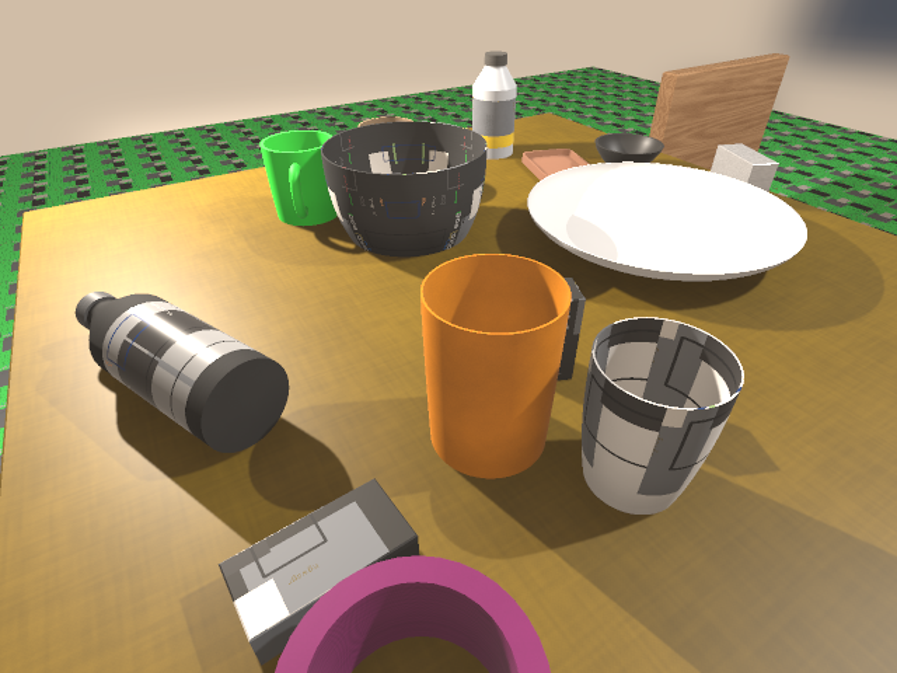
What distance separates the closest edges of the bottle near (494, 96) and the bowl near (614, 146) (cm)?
12 cm
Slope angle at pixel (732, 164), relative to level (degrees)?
90°
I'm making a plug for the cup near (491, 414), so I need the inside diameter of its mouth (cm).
8 cm
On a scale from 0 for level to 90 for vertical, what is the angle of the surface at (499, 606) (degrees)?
0°
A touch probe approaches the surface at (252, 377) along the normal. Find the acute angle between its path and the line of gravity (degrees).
90°
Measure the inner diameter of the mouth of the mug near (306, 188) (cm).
7 cm
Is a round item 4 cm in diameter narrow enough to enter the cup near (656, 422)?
yes
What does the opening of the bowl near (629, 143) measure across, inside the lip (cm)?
8 cm
